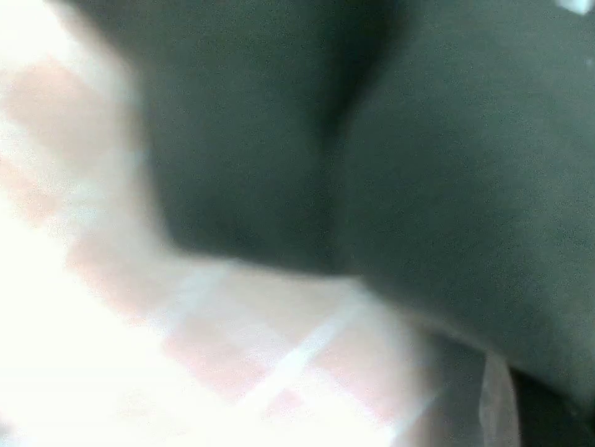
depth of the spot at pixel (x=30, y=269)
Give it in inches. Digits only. 8.7
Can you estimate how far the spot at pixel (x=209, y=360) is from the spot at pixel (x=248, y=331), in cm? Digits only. 2.0
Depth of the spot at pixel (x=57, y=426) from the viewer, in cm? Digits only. 23.0
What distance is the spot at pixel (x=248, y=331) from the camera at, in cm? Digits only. 22.3
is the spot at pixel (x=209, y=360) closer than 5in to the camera no
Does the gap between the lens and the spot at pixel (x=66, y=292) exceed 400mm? no
